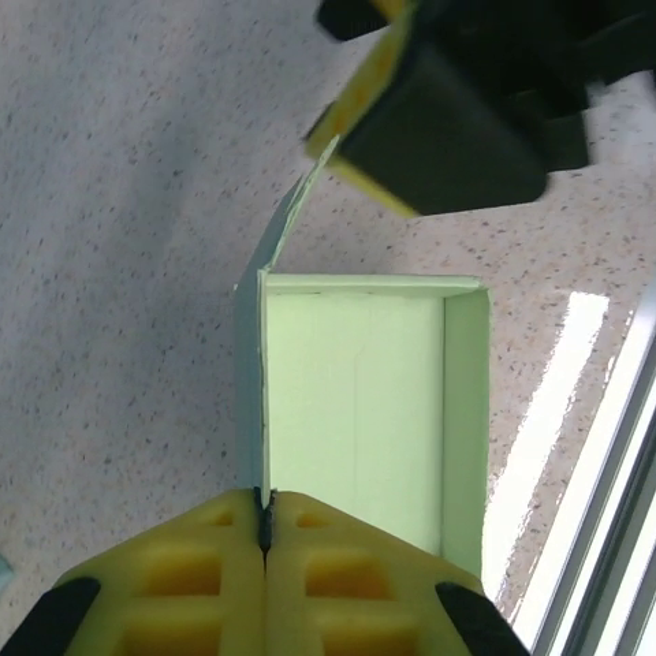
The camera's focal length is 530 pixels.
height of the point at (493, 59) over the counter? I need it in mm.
212 mm
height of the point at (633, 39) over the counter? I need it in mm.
219 mm
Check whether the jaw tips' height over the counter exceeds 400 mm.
no
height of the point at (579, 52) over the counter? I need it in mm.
216 mm
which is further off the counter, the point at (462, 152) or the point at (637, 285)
the point at (462, 152)
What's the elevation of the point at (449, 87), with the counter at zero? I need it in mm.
213 mm
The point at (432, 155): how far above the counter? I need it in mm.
192 mm
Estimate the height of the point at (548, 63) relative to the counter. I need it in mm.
213 mm
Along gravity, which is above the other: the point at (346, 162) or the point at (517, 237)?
the point at (346, 162)
